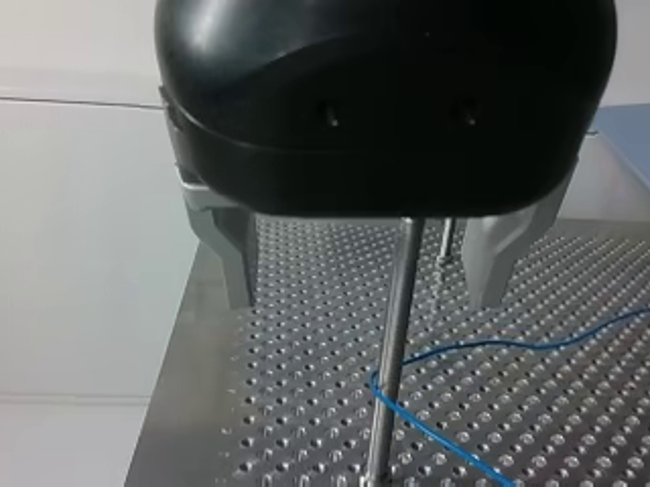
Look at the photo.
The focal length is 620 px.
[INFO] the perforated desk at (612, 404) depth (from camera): 42 centimeters
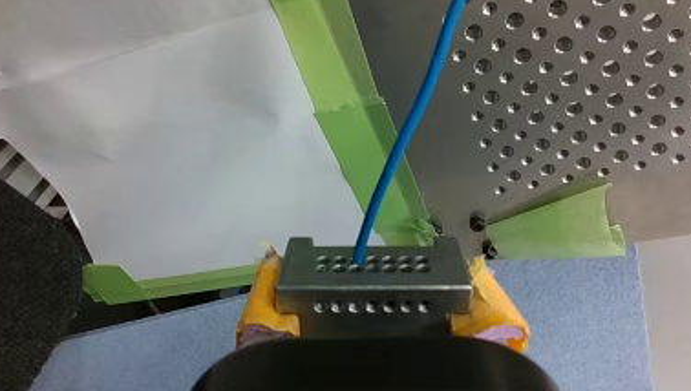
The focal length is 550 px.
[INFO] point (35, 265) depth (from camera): 45 centimeters
